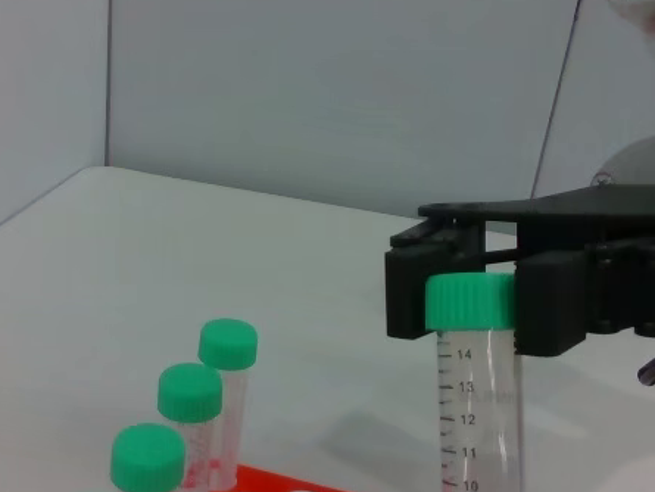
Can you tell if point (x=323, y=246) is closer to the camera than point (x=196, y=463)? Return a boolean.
False
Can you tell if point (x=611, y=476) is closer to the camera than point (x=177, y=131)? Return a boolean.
True
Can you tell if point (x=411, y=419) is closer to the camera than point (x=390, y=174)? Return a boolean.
True
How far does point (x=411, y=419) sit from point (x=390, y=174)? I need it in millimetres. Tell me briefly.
Point (x=390, y=174) and point (x=411, y=419) are 348 millimetres apart.
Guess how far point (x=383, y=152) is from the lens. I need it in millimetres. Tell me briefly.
Point (x=383, y=152) lies at roughly 801 millimetres from the camera.
